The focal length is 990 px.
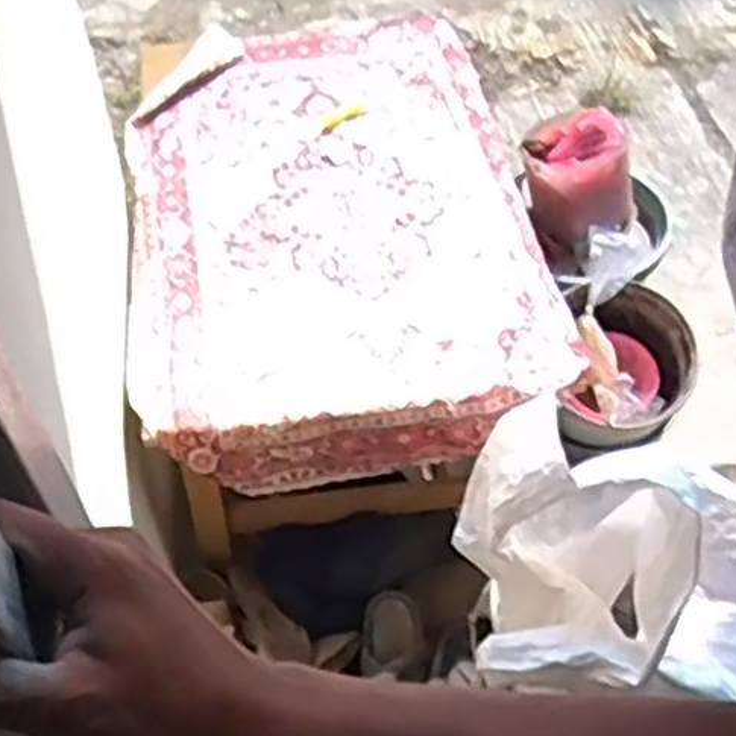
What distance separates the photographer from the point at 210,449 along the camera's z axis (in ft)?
3.952

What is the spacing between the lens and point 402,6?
8.911 feet

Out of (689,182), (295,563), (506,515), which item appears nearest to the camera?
(506,515)

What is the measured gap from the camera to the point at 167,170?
1.504 m

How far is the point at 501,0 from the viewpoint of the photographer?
2.680 m

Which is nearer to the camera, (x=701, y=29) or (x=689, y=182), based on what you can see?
(x=689, y=182)

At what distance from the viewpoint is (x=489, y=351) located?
1.256m

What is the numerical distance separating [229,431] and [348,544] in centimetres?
43.9

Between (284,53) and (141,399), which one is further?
(284,53)

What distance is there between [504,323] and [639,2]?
5.816 ft

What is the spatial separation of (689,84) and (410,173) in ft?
4.113

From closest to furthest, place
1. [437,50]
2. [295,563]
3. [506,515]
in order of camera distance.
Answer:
[506,515] → [295,563] → [437,50]

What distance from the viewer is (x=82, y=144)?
140.4 centimetres

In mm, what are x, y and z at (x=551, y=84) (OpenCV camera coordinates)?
(457, -707, 2434)

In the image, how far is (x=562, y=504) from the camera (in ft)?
3.300

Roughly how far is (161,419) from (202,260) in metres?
0.280

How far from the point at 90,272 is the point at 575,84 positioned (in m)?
1.433

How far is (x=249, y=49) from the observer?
1.747 metres

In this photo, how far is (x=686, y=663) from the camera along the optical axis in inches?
41.56

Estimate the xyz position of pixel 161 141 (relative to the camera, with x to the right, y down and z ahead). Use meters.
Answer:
(-0.327, -0.358, 1.548)

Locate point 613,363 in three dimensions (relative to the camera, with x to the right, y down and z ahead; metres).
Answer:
(0.355, -0.007, 1.424)

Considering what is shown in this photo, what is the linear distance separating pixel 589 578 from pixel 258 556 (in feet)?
1.841

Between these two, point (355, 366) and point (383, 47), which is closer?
point (355, 366)
